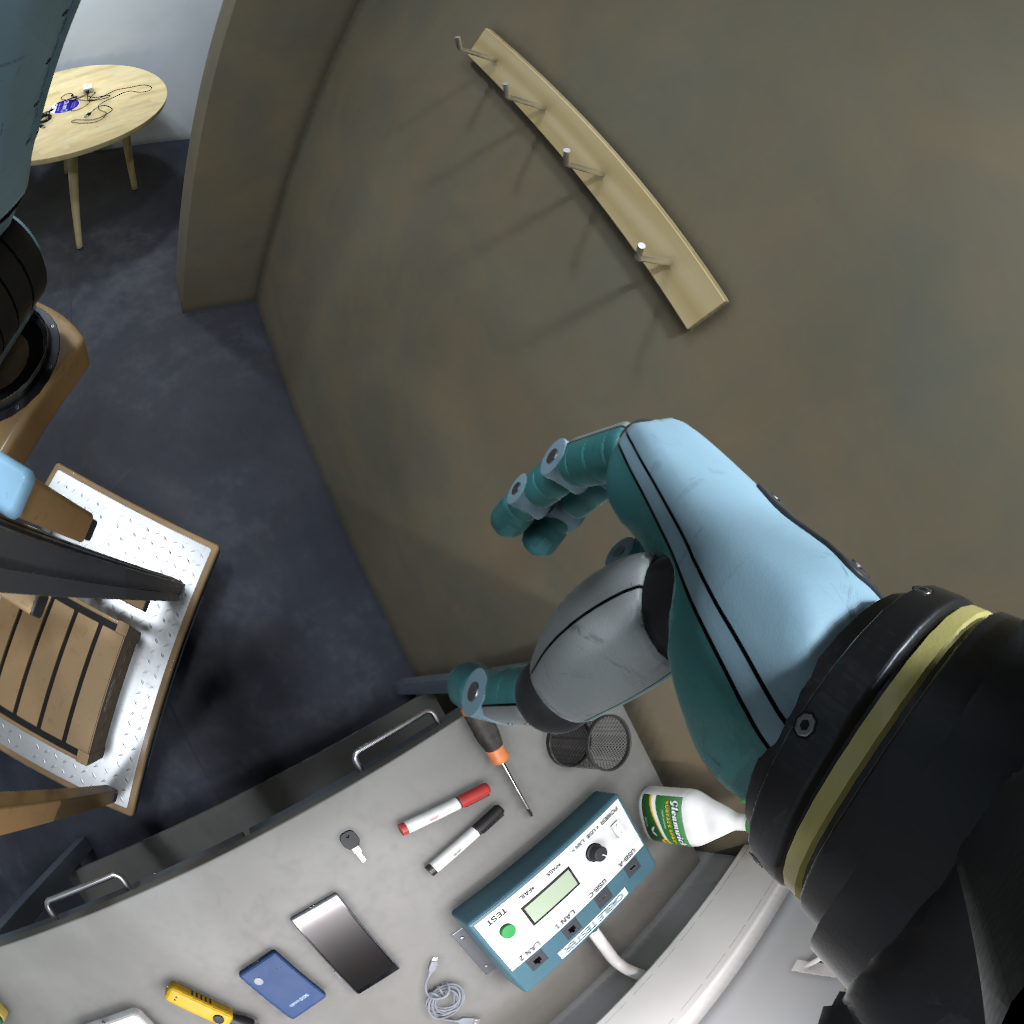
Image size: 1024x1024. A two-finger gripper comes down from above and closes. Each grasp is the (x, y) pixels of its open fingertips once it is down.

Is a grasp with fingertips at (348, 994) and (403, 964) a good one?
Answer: No

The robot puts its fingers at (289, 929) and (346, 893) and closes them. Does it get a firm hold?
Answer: No

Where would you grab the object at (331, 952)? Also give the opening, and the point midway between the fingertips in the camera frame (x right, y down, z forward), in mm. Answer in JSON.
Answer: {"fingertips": [[318, 962], [374, 928]], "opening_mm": 90, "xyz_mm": [-204, 537, 422]}

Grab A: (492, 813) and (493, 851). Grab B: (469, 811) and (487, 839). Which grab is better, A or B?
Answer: B

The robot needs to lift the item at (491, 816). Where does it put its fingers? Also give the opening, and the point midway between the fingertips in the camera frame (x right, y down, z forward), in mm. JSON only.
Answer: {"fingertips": [[463, 817], [465, 856]], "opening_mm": 58, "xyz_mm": [-64, 432, 558]}

